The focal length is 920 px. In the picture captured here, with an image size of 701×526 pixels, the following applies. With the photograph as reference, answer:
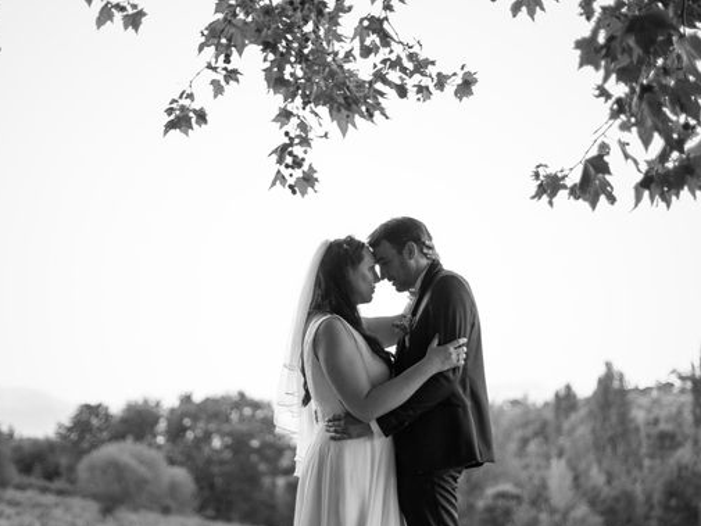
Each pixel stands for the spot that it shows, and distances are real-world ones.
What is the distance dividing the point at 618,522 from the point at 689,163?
3841 cm

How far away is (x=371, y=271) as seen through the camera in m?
3.88

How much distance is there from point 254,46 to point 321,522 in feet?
8.38

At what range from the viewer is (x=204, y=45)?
482 cm

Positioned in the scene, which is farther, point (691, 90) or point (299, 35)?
point (299, 35)

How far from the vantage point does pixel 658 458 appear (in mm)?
41514

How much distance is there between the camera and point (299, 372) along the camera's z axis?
427cm

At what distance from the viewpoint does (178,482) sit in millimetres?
43284

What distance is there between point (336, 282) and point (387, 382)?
50cm

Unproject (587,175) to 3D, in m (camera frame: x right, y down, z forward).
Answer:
(0.73, -0.27, 2.84)

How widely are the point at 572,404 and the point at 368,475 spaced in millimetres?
50695

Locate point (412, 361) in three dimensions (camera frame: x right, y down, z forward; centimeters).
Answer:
(25, 40, 369)

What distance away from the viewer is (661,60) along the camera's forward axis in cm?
267

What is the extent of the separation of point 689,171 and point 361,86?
2.55 m

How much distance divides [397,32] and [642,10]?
8.67ft

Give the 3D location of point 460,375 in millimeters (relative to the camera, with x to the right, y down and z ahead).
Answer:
(433, 444, 3627)

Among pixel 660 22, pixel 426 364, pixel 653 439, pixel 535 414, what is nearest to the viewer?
pixel 660 22

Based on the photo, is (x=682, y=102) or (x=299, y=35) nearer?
(x=682, y=102)

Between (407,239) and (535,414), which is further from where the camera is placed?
(535,414)

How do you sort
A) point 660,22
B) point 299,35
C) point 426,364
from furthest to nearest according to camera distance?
point 299,35 > point 426,364 > point 660,22

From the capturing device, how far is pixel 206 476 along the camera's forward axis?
157ft

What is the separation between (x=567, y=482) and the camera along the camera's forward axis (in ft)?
126

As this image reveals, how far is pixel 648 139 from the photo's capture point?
2456 millimetres
